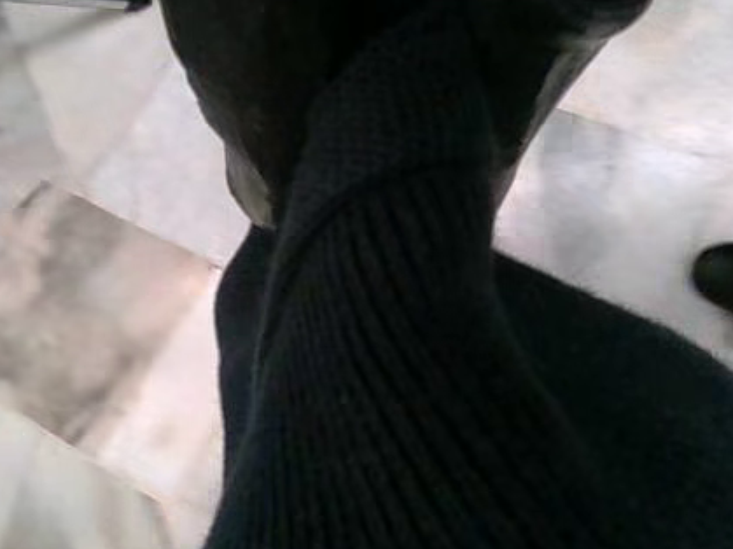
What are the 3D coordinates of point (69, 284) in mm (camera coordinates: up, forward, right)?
(-13, 923, -403)

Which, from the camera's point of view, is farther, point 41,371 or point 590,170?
point 41,371

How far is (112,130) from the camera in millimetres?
915

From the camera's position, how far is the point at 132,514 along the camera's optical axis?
35.06 inches

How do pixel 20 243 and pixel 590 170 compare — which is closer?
pixel 590 170

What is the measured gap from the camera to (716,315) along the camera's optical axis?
0.719 metres

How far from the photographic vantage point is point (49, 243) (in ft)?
3.065

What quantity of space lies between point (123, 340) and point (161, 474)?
0.181 metres

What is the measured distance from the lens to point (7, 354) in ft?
3.100

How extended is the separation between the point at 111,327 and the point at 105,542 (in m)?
0.284

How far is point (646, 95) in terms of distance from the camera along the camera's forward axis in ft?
2.436

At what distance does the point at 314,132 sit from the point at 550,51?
0.021 metres

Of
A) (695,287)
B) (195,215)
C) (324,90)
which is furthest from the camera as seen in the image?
(195,215)

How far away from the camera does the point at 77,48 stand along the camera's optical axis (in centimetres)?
93.2

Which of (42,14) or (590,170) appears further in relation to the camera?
(42,14)

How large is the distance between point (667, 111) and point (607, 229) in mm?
135

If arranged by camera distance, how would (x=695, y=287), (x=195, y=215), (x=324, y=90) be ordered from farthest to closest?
(x=195, y=215) → (x=695, y=287) → (x=324, y=90)

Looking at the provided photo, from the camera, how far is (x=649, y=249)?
0.736m

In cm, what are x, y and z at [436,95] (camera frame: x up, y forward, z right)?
(1.4, 5.6, 0.5)

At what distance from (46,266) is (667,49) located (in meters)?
0.806

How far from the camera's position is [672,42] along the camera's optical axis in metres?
0.739

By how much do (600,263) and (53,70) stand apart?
756 mm

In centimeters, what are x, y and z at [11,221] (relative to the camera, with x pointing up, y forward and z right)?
(7.6, 95.2, -49.9)
